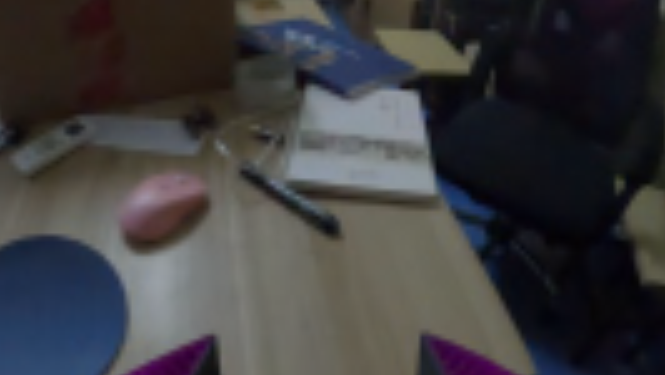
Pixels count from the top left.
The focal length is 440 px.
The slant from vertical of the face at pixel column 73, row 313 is 89 degrees.
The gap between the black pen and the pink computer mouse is 5.3 centimeters.
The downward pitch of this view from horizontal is 43 degrees.
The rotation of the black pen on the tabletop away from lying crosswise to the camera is 42 degrees.
